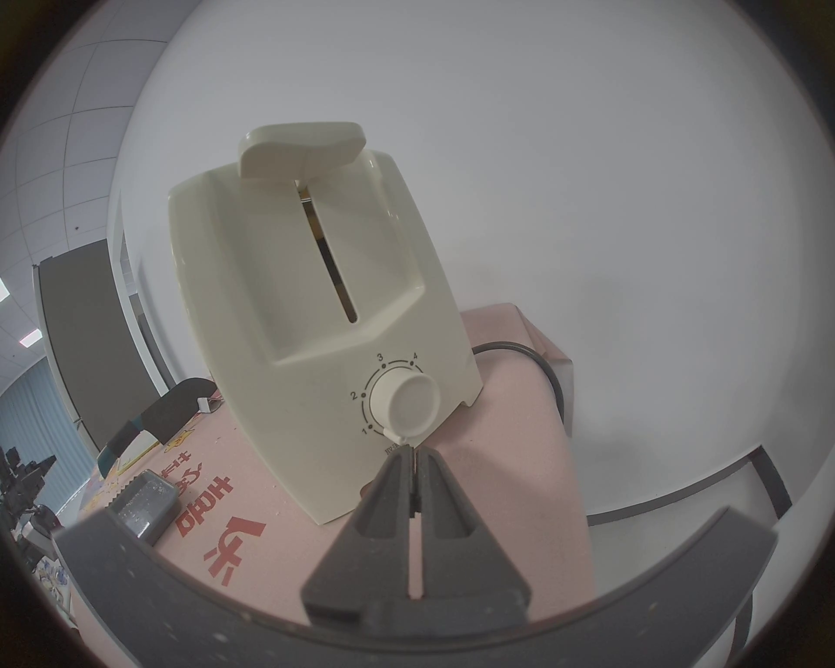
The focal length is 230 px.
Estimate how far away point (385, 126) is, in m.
0.26
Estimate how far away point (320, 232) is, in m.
0.09
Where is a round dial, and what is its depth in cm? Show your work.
Pixel: (404, 400)
Opposite edges: (375, 419), (437, 383)
Apparent span = sqrt((437 - 375)^2 + (419 - 383)^2) = 72 px
Actual span: about 3.0 cm
Depth = focal length * actual span / apparent span = 230 * 3.0 / 72 = 9.6 cm
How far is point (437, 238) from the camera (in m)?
0.32
